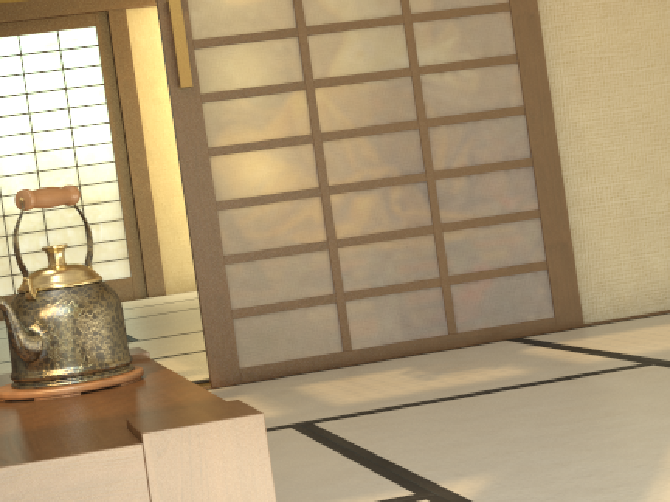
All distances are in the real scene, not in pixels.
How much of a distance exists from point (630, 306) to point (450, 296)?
0.72 meters

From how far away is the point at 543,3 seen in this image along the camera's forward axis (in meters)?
4.94

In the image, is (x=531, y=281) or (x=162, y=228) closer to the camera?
(x=531, y=281)

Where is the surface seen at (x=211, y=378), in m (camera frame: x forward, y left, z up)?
(4.51, 0.41, -0.42)

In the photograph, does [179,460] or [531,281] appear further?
[531,281]

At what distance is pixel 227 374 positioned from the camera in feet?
14.9

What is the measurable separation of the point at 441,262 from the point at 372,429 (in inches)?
58.9

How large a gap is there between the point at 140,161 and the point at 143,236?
1.87ft

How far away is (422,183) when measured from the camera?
15.5 feet

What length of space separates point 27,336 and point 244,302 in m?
2.67

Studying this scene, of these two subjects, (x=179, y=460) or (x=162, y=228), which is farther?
(x=162, y=228)

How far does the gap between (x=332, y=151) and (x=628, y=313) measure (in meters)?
1.25

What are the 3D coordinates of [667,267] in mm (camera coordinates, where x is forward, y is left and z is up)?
(5070, -1185, -56)

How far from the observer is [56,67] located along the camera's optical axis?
406 inches

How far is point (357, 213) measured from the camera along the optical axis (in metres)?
4.65

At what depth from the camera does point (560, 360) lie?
408 cm

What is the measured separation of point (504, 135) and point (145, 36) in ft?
20.2

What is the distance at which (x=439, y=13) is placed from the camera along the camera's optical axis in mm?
4729

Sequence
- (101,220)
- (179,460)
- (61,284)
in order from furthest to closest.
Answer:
1. (101,220)
2. (61,284)
3. (179,460)

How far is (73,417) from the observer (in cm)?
167

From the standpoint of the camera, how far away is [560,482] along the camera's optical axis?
99.1 inches

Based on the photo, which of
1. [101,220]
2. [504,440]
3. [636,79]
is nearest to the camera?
[504,440]

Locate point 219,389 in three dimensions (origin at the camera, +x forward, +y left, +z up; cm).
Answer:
(443, 37, -45)
